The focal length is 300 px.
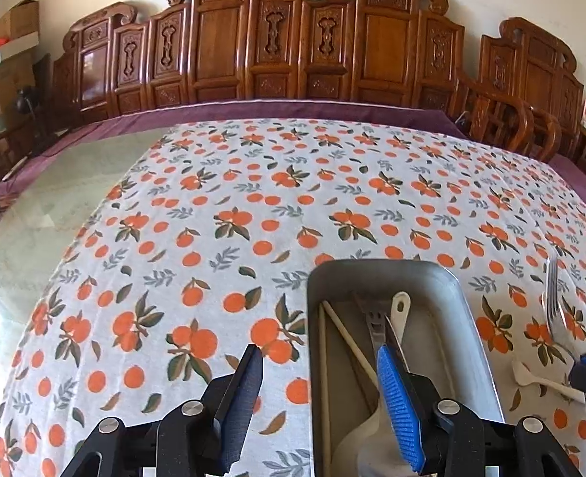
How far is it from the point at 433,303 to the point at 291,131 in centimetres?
44.4

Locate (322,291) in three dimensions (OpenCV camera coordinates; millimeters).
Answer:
(23, 42, 234)

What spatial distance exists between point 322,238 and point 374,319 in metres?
0.115

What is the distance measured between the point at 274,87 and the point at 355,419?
125.2 centimetres

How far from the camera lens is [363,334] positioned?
0.230 m

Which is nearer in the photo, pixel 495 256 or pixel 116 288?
pixel 116 288

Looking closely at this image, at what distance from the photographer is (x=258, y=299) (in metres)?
0.263

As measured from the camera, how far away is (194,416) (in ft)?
0.227

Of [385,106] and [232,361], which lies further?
[385,106]

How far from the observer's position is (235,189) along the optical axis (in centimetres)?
40.1

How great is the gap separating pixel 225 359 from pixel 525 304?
316 millimetres

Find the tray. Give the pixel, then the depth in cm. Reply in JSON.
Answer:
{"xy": [442, 319], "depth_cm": 22.4}

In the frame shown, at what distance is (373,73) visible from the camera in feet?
3.536

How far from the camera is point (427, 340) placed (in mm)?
223

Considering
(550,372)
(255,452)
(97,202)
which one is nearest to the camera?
(255,452)

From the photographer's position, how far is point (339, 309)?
24.8cm

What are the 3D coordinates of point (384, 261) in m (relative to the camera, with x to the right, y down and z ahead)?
(0.071, 0.018, 0.224)

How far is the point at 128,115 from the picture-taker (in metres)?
1.167
